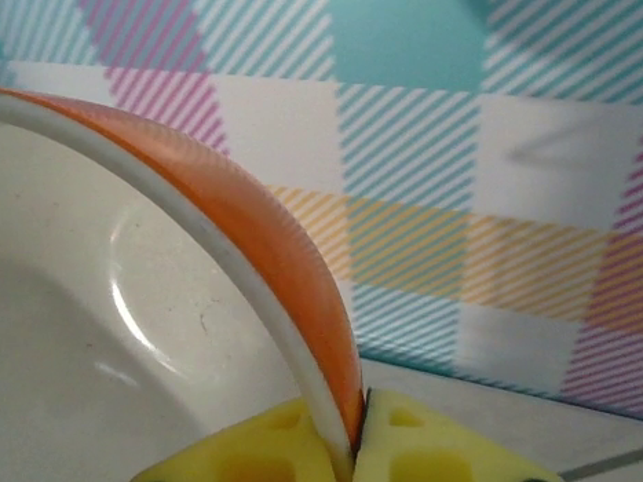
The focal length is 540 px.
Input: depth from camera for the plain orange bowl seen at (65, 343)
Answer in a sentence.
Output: Measured from the camera, the plain orange bowl seen at (65, 343) is 0.14 metres away.
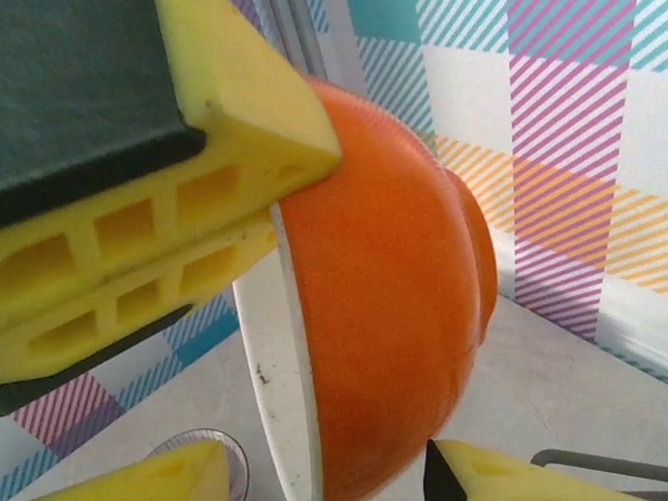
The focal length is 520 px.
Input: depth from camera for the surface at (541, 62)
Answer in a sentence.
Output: Measured from the camera, the surface at (541, 62) is 0.37 metres away.
